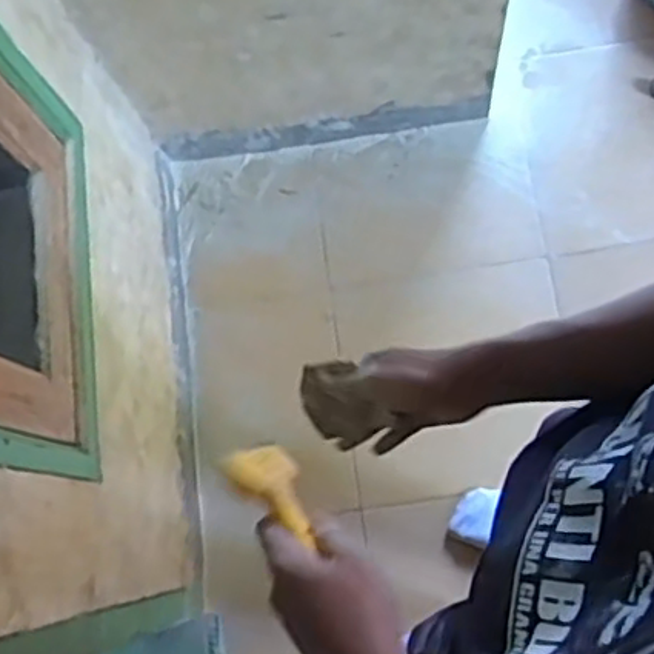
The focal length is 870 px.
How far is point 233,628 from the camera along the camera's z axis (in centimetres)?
150.7

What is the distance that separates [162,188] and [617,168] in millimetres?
832

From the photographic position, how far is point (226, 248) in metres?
1.668

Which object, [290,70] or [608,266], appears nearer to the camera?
[290,70]

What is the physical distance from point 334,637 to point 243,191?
1.259 m

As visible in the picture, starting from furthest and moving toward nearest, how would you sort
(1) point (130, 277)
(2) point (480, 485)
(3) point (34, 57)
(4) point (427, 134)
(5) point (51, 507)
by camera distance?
(4) point (427, 134)
(2) point (480, 485)
(1) point (130, 277)
(3) point (34, 57)
(5) point (51, 507)

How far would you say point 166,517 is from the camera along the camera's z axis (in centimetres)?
135.7

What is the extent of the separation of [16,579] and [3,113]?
1.682 ft

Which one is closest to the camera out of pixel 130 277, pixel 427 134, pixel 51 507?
pixel 51 507

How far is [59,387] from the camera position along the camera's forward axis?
103.3 cm

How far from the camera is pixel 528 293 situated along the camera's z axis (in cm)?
155.4

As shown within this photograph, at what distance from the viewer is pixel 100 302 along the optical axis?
1198 millimetres

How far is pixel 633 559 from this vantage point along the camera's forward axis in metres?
0.351

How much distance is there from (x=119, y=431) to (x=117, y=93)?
559mm

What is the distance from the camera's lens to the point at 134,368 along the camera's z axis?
1312mm

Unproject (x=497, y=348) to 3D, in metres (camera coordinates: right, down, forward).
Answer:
(0.112, 0.014, 0.570)

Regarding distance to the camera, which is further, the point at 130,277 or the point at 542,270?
the point at 542,270

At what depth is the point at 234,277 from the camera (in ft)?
5.426

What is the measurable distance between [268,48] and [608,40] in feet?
2.308

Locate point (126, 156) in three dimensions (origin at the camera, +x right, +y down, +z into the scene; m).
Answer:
(-0.327, -0.280, 1.423)

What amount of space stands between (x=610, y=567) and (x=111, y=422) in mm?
909

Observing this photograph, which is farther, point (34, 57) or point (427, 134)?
point (427, 134)

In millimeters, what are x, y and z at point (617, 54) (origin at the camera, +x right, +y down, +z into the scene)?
(546, -511, 1625)
